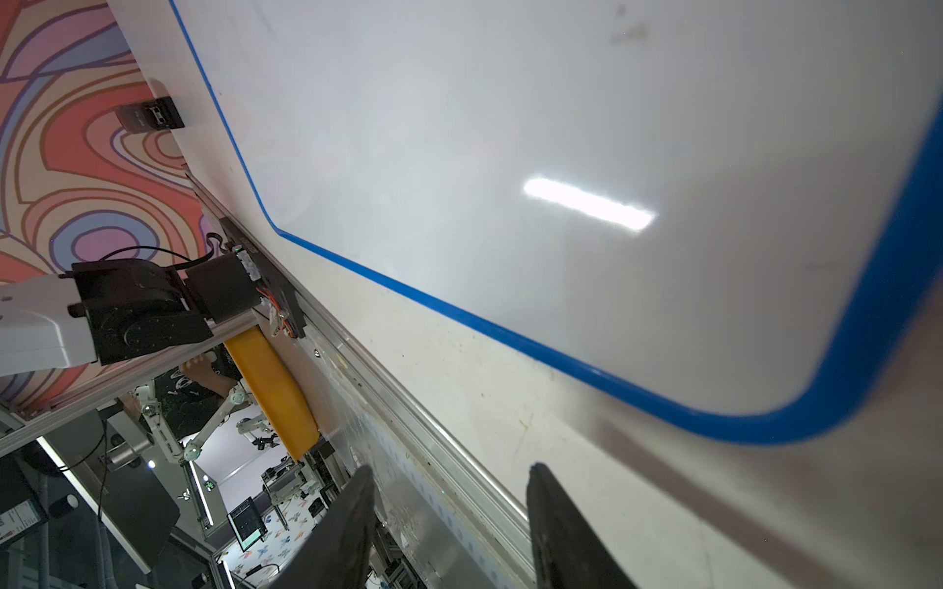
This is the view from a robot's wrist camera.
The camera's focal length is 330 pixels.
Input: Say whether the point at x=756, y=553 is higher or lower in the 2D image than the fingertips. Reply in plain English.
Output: The point at x=756, y=553 is lower in the 2D image.
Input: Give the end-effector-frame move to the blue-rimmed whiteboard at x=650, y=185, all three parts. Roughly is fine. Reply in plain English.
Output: 33 millimeters to the right, 78 millimeters up and 3 millimeters back in the hand's frame.
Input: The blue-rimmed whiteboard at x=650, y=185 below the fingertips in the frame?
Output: No.
